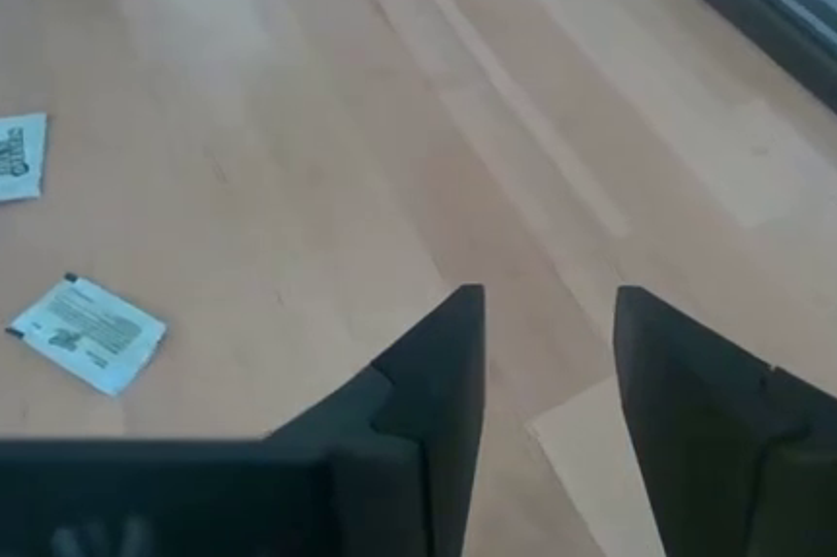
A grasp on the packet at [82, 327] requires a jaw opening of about 3.5 centimetres.
